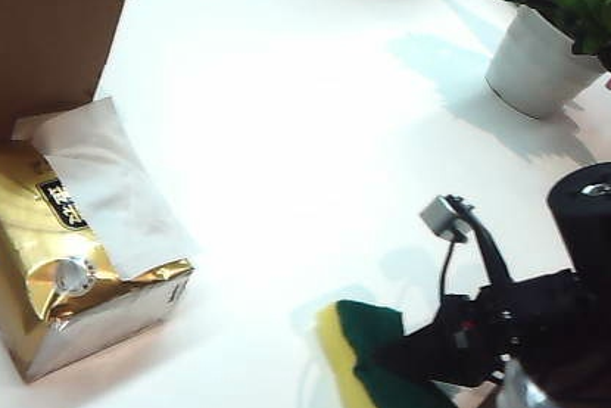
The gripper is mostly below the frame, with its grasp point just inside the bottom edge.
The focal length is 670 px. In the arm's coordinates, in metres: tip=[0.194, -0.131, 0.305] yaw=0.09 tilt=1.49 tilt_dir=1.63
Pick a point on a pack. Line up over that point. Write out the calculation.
Pack: at (44, 258)
Going straight down, the gripper lands: below the image
Offset right in the image ~ -0.058 m
Offset up in the image ~ 0.209 m
Image right, in the arm's axes = (cos(yaw), sin(yaw)) = (cos(0.09), sin(0.09)) = (0.996, 0.090)
Image up, in the arm's axes = (-sin(yaw), cos(yaw)) = (-0.090, 0.996)
Move = offset right * image right + offset up * image up = -0.058 * (0.996, 0.090) + 0.209 * (-0.090, 0.996) = (-0.077, 0.203) m
Goal = tip + move = (0.194, -0.131) + (-0.077, 0.203) = (0.117, 0.072) m
Distance to move = sqrt((-0.077)**2 + 0.203**2) = 0.217 m
Lined up to begin with (within 0.02 m)? 0.217 >= 0.02, so no
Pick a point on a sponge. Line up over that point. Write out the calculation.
Sponge: at (382, 374)
Going straight down, the gripper lands: below the image
Offset right in the image ~ 0.178 m
Offset up in the image ~ 0.237 m
Image right, in the arm's axes = (cos(yaw), sin(yaw)) = (cos(0.09), sin(0.09)) = (0.996, 0.090)
Image up, in the arm's axes = (-sin(yaw), cos(yaw)) = (-0.090, 0.996)
Move = offset right * image right + offset up * image up = 0.178 * (0.996, 0.090) + 0.237 * (-0.090, 0.996) = (0.156, 0.252) m
Goal = tip + move = (0.194, -0.131) + (0.156, 0.252) = (0.350, 0.121) m
Distance to move = sqrt(0.156**2 + 0.252**2) = 0.296 m
Lined up to begin with (within 0.02 m)? 0.296 >= 0.02, so no
